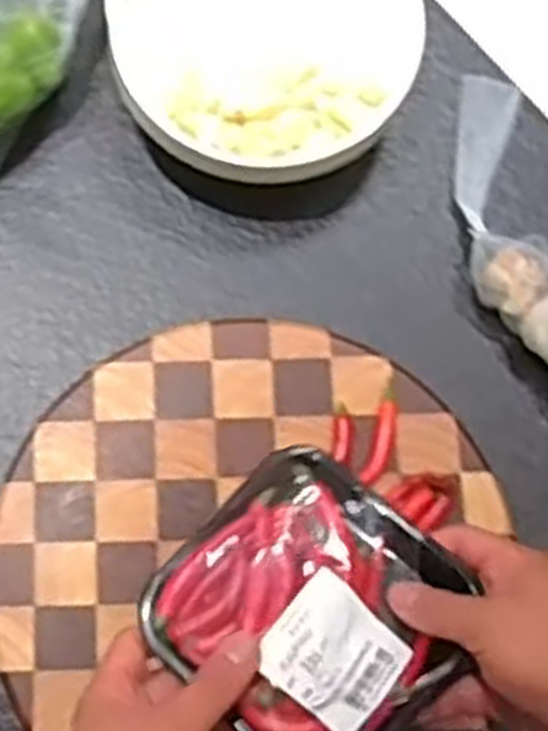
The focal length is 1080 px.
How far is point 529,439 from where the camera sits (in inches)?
29.09

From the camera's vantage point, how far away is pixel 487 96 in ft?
2.578

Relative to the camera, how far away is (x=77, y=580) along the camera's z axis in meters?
0.654

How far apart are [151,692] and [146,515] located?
0.484ft

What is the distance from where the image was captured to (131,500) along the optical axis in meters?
0.670

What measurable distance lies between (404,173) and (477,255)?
0.083 m

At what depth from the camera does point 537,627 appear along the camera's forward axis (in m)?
0.509

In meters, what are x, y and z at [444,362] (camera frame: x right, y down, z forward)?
(0.112, -0.002, 0.747)

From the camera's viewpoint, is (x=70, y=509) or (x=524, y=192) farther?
(x=524, y=192)

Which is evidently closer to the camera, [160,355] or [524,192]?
[160,355]

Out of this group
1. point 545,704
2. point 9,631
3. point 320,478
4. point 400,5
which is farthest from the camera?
point 400,5

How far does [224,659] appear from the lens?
1.662ft

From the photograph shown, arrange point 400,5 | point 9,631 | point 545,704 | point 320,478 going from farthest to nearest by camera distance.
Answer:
point 400,5 → point 9,631 → point 320,478 → point 545,704

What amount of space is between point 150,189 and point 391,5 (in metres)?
0.196

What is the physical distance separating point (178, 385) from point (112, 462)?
0.213 feet

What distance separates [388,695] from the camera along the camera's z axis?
0.519 metres

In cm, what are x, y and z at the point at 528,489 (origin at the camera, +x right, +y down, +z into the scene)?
(16.4, 8.1, 73.8)

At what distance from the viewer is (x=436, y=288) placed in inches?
29.67

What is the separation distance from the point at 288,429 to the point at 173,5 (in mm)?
281

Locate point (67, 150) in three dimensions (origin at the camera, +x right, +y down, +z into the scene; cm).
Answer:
(-14.5, -15.0, 74.5)

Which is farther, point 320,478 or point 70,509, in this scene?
point 70,509

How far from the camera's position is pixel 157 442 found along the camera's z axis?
681mm

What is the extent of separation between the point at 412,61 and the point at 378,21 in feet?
0.110
